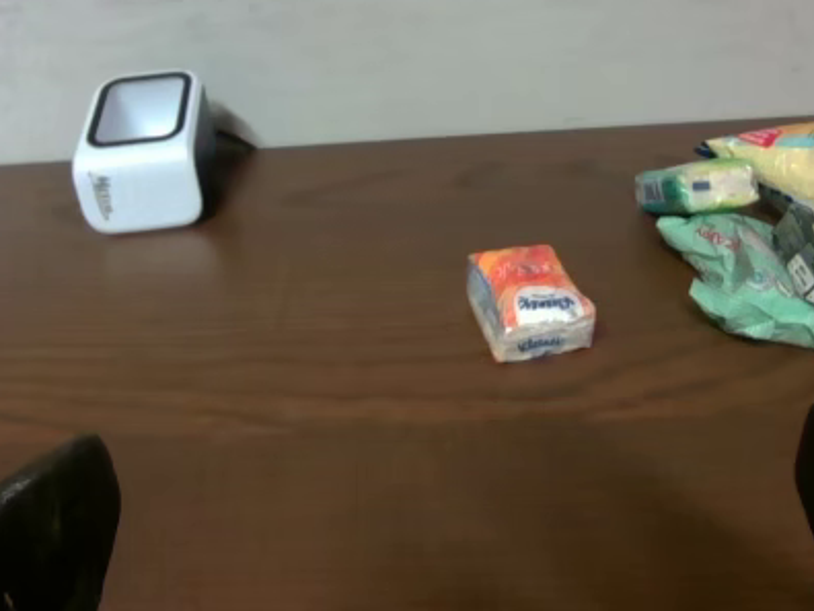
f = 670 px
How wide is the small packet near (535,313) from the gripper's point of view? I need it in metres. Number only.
0.061
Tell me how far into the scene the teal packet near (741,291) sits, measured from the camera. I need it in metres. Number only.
0.361
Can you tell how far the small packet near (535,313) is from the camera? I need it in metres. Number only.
0.349
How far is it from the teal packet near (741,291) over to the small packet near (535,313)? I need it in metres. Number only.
0.114
